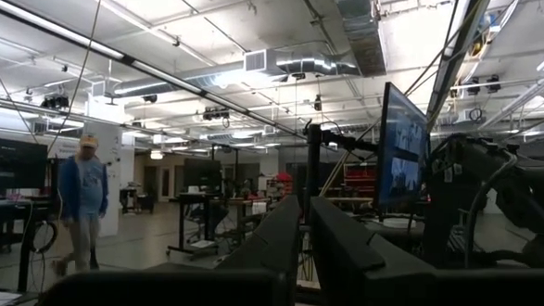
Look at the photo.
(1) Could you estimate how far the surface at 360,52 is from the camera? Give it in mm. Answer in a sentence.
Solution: In camera coordinates, the surface at 360,52 has a depth of 3073 millimetres.
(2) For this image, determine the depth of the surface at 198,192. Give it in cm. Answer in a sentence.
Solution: The surface at 198,192 appears at a camera distance of 419.5 centimetres.
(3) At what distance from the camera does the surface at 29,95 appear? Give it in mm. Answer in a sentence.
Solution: From the viewpoint of this photo, the surface at 29,95 is 4290 millimetres away.
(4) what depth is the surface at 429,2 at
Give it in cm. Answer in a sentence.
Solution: The estimated depth of the surface at 429,2 from the camera is 277.6 centimetres.
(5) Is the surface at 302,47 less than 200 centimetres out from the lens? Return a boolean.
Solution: False
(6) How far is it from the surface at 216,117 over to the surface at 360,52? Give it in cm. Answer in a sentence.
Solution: The direct distance between the surface at 216,117 and the surface at 360,52 works out to 279.4 centimetres.
